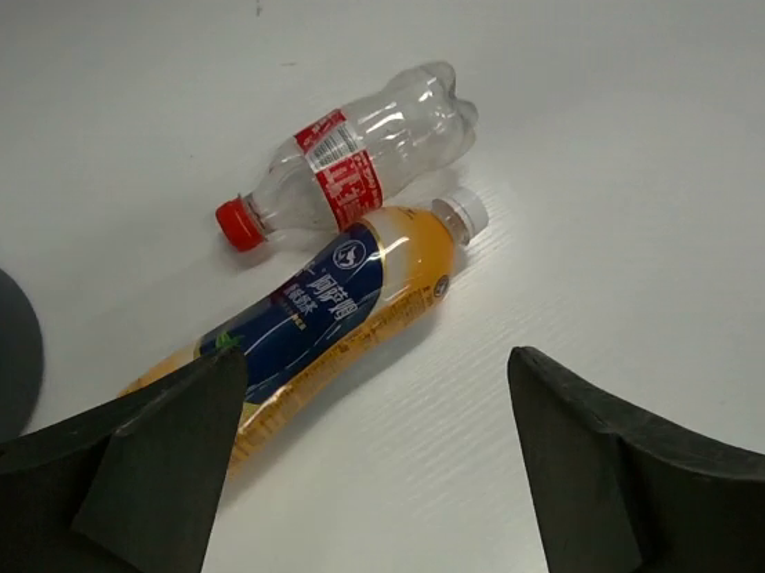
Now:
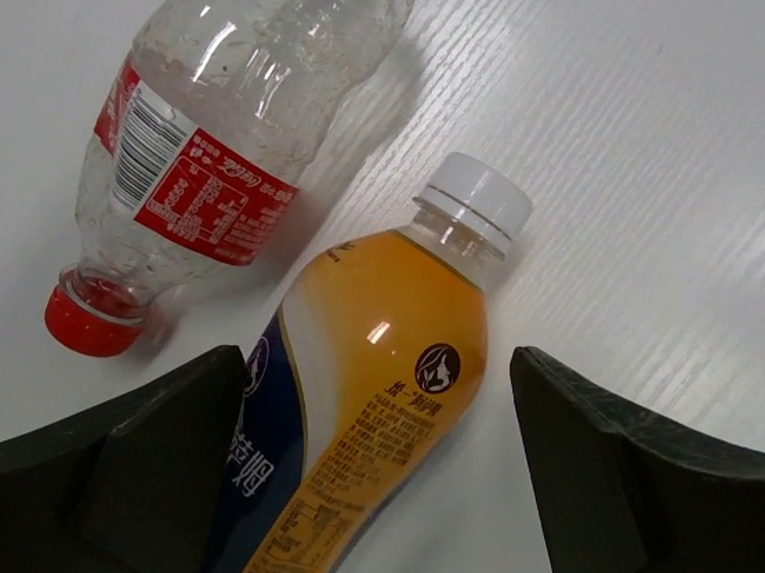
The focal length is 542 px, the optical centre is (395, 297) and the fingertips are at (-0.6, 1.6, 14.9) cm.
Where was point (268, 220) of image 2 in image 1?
[364, 210]
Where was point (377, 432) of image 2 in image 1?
[409, 306]
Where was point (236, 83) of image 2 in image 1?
[387, 140]
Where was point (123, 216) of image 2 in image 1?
[311, 170]
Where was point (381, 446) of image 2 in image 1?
[406, 313]
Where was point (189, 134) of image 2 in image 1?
[359, 150]
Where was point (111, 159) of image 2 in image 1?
[303, 149]
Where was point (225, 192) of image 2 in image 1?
[358, 183]
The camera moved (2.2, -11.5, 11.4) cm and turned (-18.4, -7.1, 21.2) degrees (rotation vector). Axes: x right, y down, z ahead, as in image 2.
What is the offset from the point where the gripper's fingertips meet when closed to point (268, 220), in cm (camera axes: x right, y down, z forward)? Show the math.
In image 1: (364, 210)
Lens distortion: small
Corrected for the turn = (364, 210) rotated by (18.4, 7.1, -21.2) degrees = (364, 26)
Parallax in y = 26 − 220 = -194 px
Pixels from centre = 26 − 297 = -271 px
Depth = (focal length × move down − pixels from centre × move ahead) / parallax = (542 × (-11.5) − (-271) × 11.4) / (-194) = (-6233 − (-3089.4)) / (-194) = -3143.6 / (-194) = 16.2 cm
Right of the camera = (x − centre x) × depth / focal length = (268 − 395) × 16.2 / 542 = -3.8 cm
Down from the camera = (y − centre y) × depth / focal length = (220 − 297) × 16.2 / 542 = -2.3 cm
Offset = (right, down, depth) − fingertips = (-3.8, -2.3, 16.2) − (-0.6, 1.6, 14.9) = (-3.2, -3.9, 1.3) cm
Would closing now pinch that exact spot? no
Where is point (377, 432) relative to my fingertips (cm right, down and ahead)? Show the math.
In image 1: (409, 306)
Lens distortion: small
Corrected for the turn = (409, 306) rotated by (18.4, 7.1, -21.2) degrees = (447, 111)
Parallax in y = 111 − 432 = -321 px
Pixels from centre = 111 − 297 = -186 px
Depth = (focal length × move down − pixels from centre × move ahead) / parallax = (542 × (-11.5) − (-186) × 11.4) / (-321) = (-6233 − (-2120.4)) / (-321) = -4112.6 / (-321) = 12.8 cm
Right of the camera = (x − centre x) × depth / focal length = (377 − 395) × 12.8 / 542 = -0.4 cm
Down from the camera = (y − centre y) × depth / focal length = (432 − 297) × 12.8 / 542 = 3.2 cm
Offset = (right, down, depth) − fingertips = (-0.4, 3.2, 12.8) − (-0.6, 1.6, 14.9) = (0.2, 1.6, -2.1) cm
Would closing now pinch that exact spot? maybe
